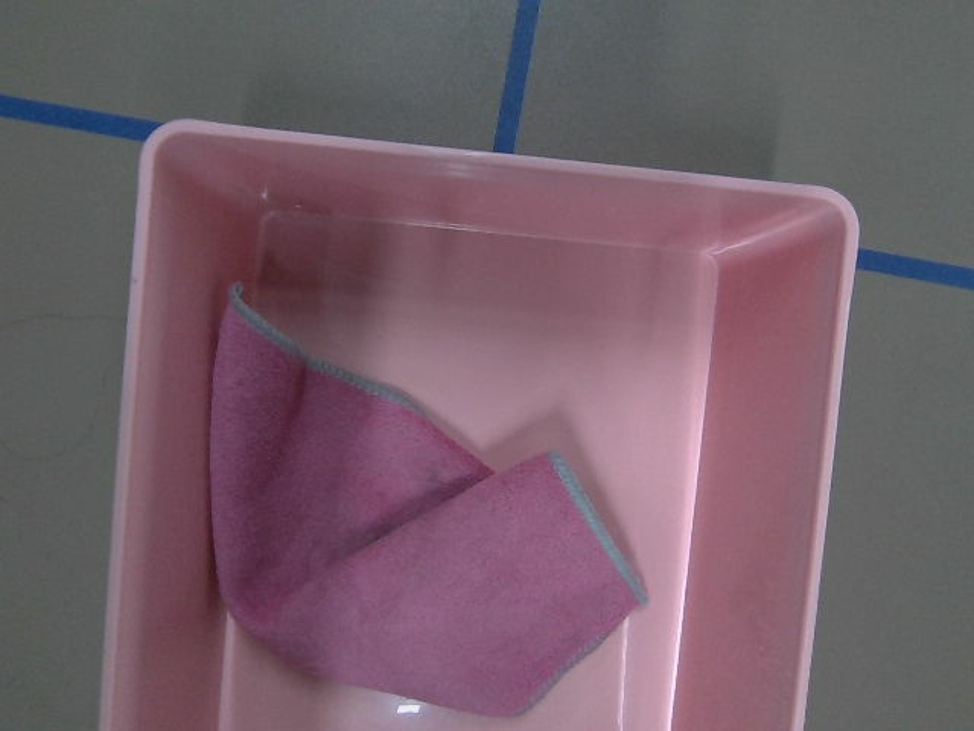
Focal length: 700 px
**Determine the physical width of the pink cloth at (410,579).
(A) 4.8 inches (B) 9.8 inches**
(A) 4.8 inches

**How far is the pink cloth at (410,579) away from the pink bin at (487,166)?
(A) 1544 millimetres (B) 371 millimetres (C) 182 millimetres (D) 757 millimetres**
(C) 182 millimetres

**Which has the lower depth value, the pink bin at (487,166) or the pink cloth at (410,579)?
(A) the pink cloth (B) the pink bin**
(B) the pink bin

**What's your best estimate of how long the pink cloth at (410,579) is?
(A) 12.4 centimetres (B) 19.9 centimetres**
(B) 19.9 centimetres

